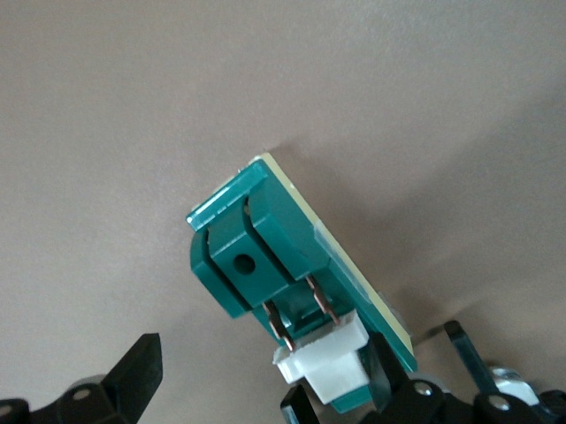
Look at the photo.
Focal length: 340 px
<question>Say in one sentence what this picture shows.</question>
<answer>A teal plastic part with a white piece attached sits in front of a plain grey surface, near black gripper parts.</answer>
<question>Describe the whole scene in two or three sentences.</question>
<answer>A teal plastic part with a pale strip along one edge is seen at an angle near the middle of the view, with a white piece and two thin dark metal parts at its lower end. Black gripper parts come in from the bottom left and bottom right. The background is a plain grey surface with soft shadows to the right.</answer>
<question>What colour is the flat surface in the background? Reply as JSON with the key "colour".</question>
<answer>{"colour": "grey"}</answer>
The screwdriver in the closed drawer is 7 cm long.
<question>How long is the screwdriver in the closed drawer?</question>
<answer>7 cm</answer>
<question>Estimate depth: the white lever near column 329, row 358. I need it in inches.</question>
<answer>5.4</answer>
